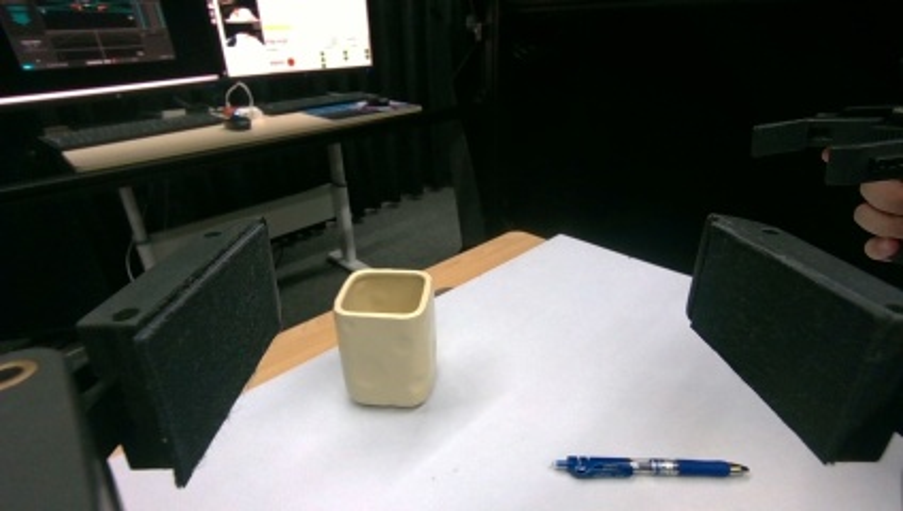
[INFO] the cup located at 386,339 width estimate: 0.086 m
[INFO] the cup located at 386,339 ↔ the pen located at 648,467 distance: 0.233 m
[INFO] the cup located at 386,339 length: 0.128 m
